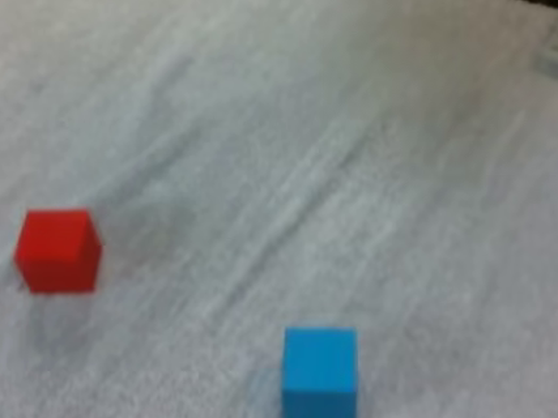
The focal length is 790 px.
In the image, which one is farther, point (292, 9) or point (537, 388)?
point (292, 9)

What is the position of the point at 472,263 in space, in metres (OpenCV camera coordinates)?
(0.118, 0.033, 0.480)

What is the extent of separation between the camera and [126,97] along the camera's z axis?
60.0 cm

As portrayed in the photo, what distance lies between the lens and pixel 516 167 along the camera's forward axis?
51.9 centimetres

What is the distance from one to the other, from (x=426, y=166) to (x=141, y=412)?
0.238 m

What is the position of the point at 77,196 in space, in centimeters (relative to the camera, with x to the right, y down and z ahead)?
(-13.5, -0.8, 54.8)

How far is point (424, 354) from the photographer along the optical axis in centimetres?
44.9

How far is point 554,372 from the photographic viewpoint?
43.3 cm

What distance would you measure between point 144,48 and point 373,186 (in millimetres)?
226

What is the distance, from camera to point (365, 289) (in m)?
0.479

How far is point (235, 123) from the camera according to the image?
1.877 feet

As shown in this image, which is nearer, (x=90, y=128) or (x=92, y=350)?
(x=92, y=350)

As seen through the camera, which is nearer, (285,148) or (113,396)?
(113,396)

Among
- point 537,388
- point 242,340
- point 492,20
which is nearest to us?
point 537,388

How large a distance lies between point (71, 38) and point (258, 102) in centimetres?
17.2

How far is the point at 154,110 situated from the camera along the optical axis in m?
0.589

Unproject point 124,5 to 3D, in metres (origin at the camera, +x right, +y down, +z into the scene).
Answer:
(-0.126, -0.167, 0.664)

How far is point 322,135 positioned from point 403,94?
6.9 cm

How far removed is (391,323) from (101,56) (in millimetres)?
321

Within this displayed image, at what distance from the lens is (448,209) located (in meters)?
0.506

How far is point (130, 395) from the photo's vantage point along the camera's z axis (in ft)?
1.499

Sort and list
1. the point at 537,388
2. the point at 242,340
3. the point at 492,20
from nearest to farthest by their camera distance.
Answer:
the point at 537,388 < the point at 242,340 < the point at 492,20

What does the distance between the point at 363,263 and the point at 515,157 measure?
0.131 metres
